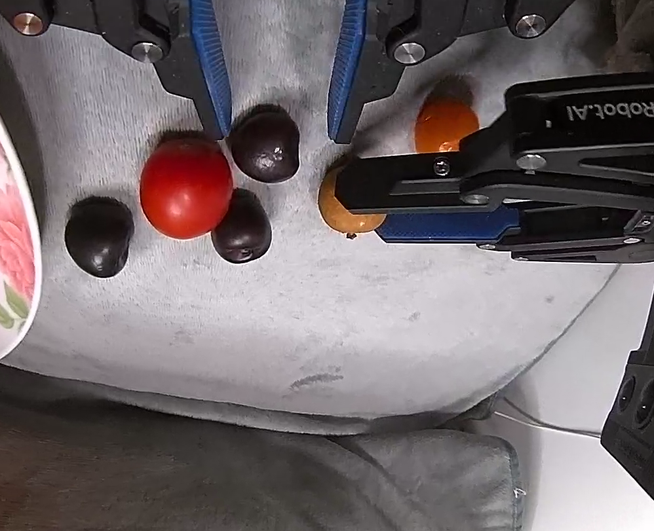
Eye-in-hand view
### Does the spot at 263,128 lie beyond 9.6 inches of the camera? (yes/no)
no

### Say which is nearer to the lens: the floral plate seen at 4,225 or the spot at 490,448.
Of the two, the floral plate seen at 4,225 and the spot at 490,448, the one nearest the camera is the floral plate seen at 4,225.

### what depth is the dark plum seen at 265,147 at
The camera is separated from the dark plum seen at 265,147 by 4.8 inches.

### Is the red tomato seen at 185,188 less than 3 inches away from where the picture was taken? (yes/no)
no

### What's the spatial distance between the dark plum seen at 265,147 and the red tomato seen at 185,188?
The actual distance between the dark plum seen at 265,147 and the red tomato seen at 185,188 is close to 1.1 inches.

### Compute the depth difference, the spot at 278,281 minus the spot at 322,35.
With the spot at 322,35 set to zero depth, the spot at 278,281 sits at 2.7 inches.

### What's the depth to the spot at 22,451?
The spot at 22,451 has a depth from the camera of 5.6 inches.

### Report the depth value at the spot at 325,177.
In this image, the depth of the spot at 325,177 is roughly 6.1 inches.

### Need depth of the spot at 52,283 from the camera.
Seen from the camera, the spot at 52,283 lies at a depth of 5.7 inches.

